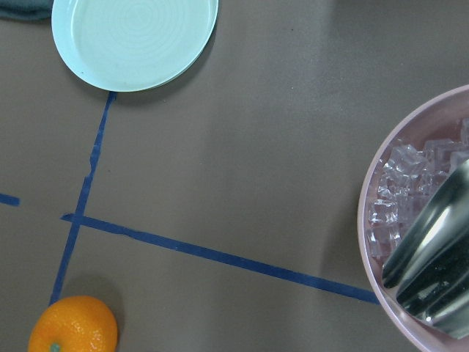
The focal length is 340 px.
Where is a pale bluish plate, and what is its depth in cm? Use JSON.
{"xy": [122, 45], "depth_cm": 37.4}
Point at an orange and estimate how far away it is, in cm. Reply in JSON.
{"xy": [78, 324], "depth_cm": 29.6}
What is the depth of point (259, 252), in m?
0.329
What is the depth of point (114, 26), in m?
0.379
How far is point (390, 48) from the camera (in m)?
0.336
